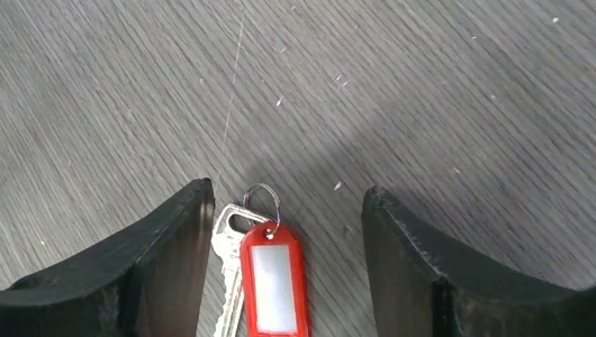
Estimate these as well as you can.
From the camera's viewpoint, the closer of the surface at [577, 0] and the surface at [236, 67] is the surface at [577, 0].
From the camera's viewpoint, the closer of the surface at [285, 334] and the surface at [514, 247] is the surface at [514, 247].
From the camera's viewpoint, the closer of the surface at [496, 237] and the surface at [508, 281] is the surface at [508, 281].
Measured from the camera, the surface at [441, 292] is 7.1 centimetres away.
